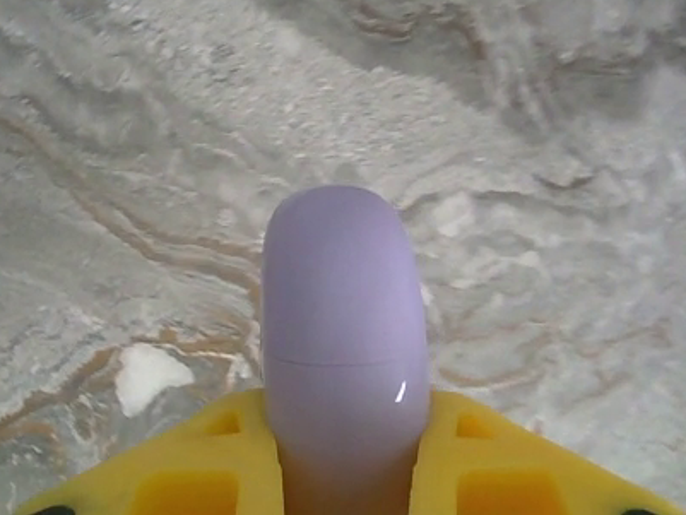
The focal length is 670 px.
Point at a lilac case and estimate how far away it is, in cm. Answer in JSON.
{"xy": [344, 341], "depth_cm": 7.5}
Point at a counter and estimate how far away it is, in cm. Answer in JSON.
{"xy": [548, 31], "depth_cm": 33.5}
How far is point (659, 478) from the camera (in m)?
0.28
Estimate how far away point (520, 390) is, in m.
0.26
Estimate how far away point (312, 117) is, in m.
0.24
